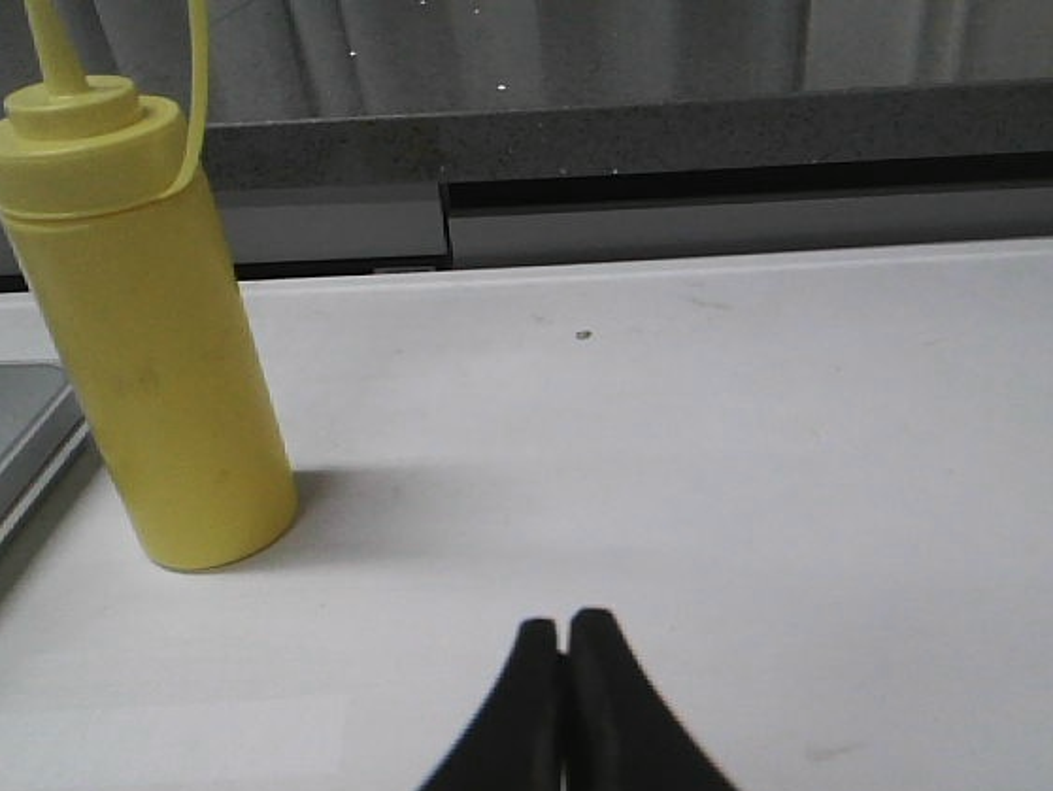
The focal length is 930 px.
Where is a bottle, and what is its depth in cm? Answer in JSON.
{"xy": [148, 359], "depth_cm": 30.0}
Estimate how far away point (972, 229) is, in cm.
56.9
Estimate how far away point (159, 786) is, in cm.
28.0
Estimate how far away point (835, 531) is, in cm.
35.6
